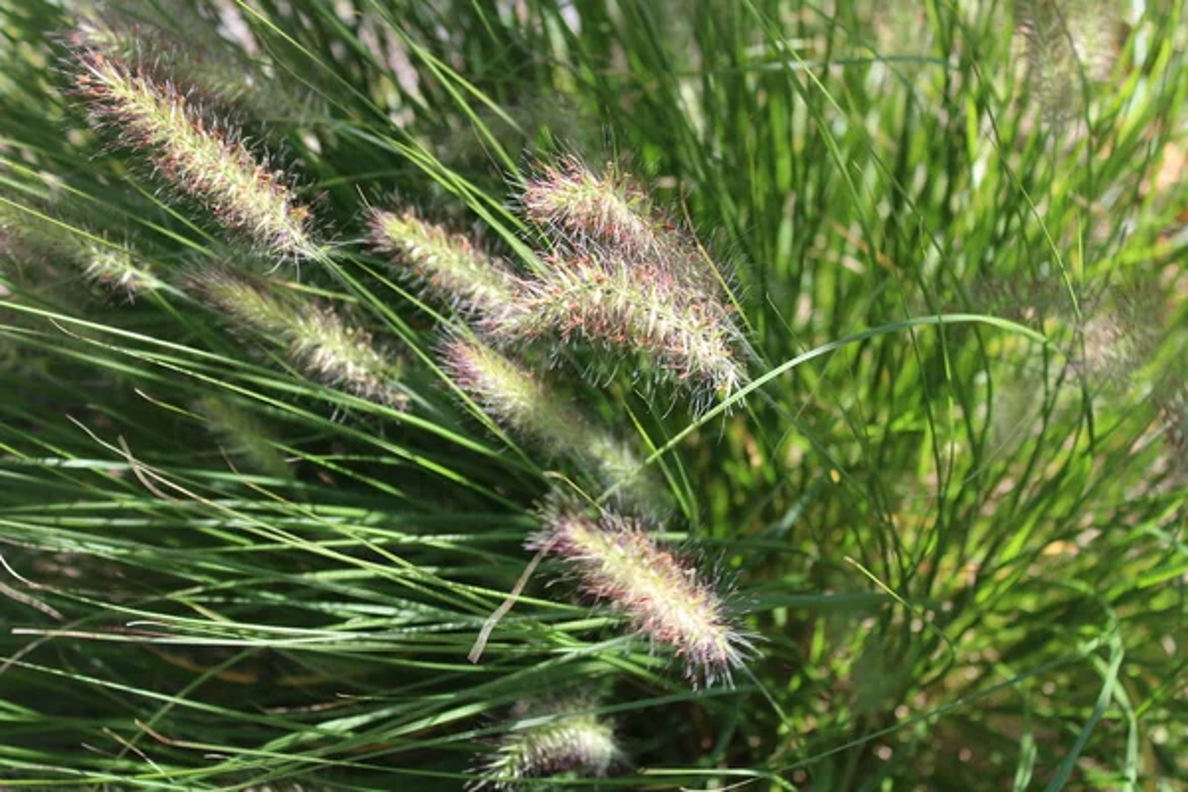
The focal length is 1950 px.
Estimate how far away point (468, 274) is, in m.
0.663
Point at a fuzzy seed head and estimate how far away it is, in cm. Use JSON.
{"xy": [630, 323], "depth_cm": 61.7}
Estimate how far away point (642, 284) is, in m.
0.615
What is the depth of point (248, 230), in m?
0.644
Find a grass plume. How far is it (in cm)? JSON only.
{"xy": [195, 155], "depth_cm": 63.4}
